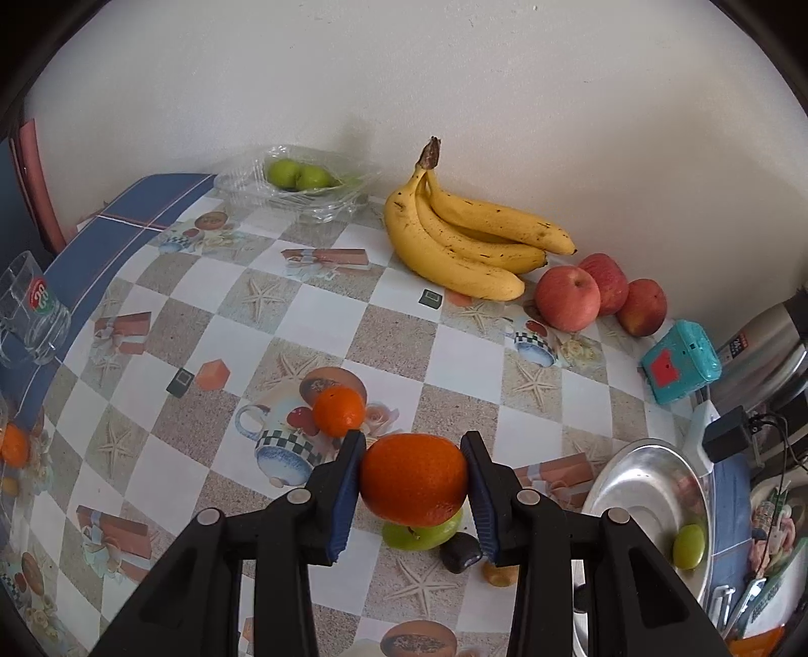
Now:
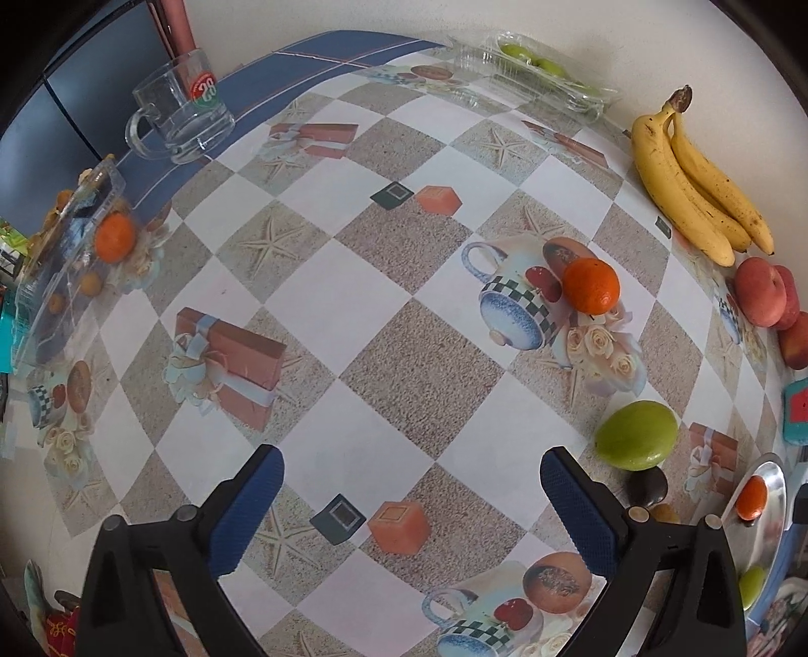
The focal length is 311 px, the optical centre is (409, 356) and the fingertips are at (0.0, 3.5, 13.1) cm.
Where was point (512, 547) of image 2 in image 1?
[355, 630]
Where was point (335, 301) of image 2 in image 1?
[164, 485]
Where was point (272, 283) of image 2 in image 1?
[125, 479]
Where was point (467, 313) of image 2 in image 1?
[250, 470]
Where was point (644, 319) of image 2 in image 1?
[413, 409]
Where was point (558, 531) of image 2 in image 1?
[390, 609]
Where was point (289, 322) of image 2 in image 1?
[143, 507]
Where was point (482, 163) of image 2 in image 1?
[242, 323]
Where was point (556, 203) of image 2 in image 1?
[309, 335]
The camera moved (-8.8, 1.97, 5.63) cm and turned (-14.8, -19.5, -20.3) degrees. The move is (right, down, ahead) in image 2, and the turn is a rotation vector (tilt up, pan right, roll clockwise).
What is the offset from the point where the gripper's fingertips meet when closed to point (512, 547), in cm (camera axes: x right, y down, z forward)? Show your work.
Same point in image 1: (355, 630)
Lens distortion: too large to triangulate
Depth ≈ 13.9 cm
Right of the camera ≈ 5.6 cm
Down from the camera ≈ 10.4 cm
From the fingertips = (right, down, depth) - fingertips = (5.6, 10.4, 13.9) - (0.0, 3.5, 13.1) = (5.6, 6.9, 0.8) cm
Between the fingers? no
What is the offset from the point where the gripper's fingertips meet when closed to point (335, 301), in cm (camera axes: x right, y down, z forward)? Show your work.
Same point in image 1: (164, 485)
Lens distortion: too large to triangulate
Depth ≈ 17.4 cm
Right of the camera ≈ -4.3 cm
Down from the camera ≈ -3.2 cm
From the fingertips = (right, down, depth) - fingertips = (-4.3, -3.2, 17.4) - (0.0, 3.5, 13.1) = (-4.3, -6.7, 4.3) cm
Between the fingers? no
